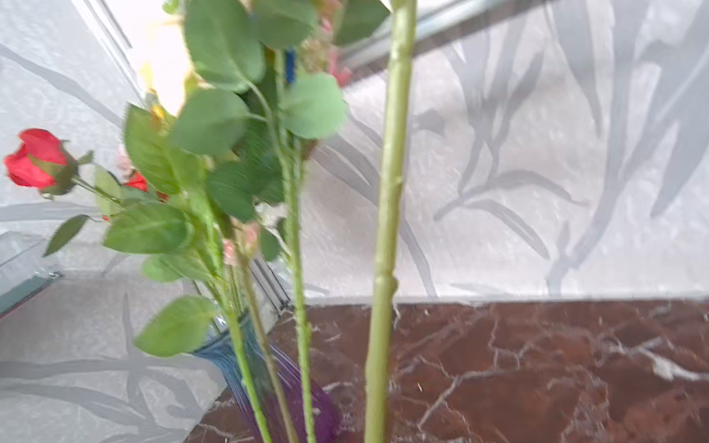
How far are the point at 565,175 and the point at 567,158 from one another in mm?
22

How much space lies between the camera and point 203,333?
0.872 ft

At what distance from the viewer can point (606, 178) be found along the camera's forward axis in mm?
498

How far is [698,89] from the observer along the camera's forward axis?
1.352 ft

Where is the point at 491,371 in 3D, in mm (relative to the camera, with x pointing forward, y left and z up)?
(530, -175, -181)

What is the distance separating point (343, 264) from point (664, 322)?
20.43 inches

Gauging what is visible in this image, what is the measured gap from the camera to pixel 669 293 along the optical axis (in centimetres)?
49.9

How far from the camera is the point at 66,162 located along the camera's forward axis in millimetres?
446

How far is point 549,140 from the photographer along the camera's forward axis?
50.9 cm

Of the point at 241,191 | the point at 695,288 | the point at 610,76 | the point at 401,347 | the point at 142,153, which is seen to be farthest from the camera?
the point at 401,347

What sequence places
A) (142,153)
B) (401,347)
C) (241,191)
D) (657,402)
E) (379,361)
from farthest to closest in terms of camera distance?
1. (401,347)
2. (657,402)
3. (142,153)
4. (241,191)
5. (379,361)

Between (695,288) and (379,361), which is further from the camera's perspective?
(695,288)

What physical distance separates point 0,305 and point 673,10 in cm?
83.1

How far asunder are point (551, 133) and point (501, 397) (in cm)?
30.1

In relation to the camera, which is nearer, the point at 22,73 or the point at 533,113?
the point at 533,113

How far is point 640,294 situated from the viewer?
1.699 ft

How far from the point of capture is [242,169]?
0.228 metres

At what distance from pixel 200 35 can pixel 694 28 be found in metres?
0.441

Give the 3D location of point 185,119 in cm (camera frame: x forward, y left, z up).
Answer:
(20.0, 7.8, 4.4)

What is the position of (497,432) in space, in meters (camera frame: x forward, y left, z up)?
(0.461, -0.160, -0.221)

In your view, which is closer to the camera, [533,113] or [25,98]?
[533,113]

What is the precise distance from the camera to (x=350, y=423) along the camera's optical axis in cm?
56.8

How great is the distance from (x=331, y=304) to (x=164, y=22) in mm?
678
